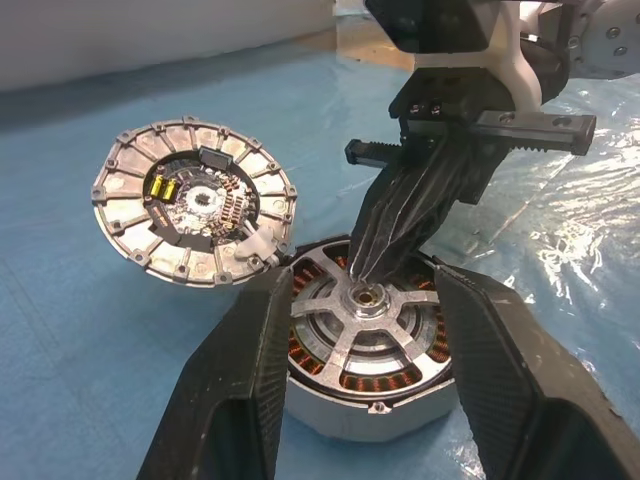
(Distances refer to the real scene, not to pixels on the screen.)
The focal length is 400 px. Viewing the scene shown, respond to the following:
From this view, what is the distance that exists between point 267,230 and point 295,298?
0.121 ft

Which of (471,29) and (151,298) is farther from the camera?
(151,298)

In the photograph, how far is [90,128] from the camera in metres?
0.41

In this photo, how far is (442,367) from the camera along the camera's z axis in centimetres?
13.8

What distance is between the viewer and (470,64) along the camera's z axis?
174 millimetres

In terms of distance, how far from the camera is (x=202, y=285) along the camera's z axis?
0.530ft

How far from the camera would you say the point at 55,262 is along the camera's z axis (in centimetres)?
23.4

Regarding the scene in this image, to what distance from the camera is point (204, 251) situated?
17.1 cm

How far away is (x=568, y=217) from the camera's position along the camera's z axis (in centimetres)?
27.1

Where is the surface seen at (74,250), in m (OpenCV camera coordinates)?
(-0.155, 0.004, 0.243)

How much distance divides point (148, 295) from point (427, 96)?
174 mm

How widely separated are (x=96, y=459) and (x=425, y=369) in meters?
0.12

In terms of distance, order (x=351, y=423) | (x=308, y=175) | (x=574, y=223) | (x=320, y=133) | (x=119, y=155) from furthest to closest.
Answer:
(x=320, y=133) > (x=308, y=175) > (x=574, y=223) > (x=119, y=155) > (x=351, y=423)

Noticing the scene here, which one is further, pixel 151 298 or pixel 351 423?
pixel 151 298

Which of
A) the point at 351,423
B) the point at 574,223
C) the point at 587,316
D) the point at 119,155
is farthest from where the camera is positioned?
the point at 574,223

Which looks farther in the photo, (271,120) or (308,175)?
(271,120)

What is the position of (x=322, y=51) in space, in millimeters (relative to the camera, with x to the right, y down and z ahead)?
(2, -350, 707)

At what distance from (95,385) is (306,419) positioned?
96 mm

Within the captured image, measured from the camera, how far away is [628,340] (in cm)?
18.6

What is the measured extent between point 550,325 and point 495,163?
0.282ft

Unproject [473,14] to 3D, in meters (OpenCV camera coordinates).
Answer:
(0.057, -0.085, 0.143)

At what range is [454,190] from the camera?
171 millimetres

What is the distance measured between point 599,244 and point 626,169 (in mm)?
136
